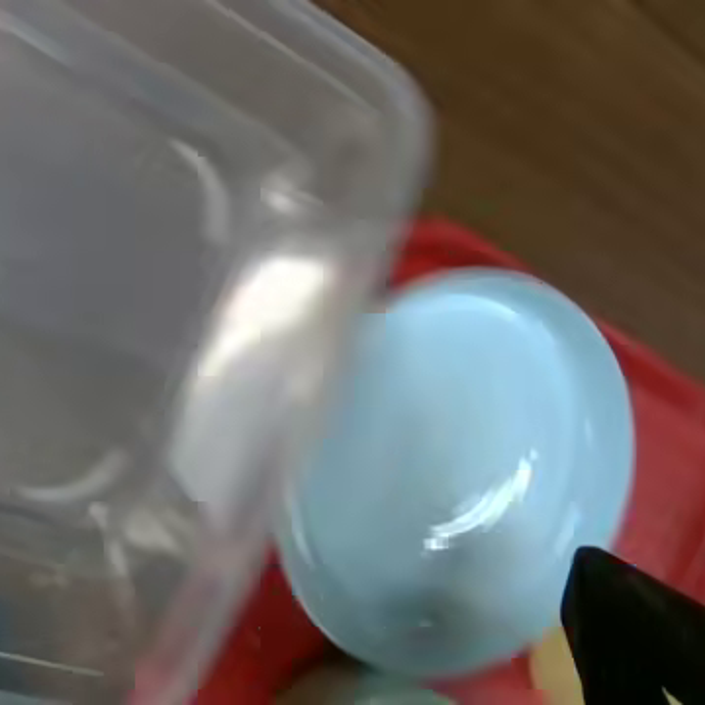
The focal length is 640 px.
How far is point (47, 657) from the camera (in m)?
0.259
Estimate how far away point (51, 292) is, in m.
0.240
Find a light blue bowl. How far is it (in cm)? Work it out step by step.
Pixel: (463, 482)
Opposite edges: (382, 668), (551, 291)
Span in the image = sqrt((551 - 382)^2 + (668 - 291)^2) = 413 px
Real span ≈ 18.7 cm
Depth = focal length * real span / span in the image = 640 * 18.7 / 413 = 29.0 cm
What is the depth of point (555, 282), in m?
0.313
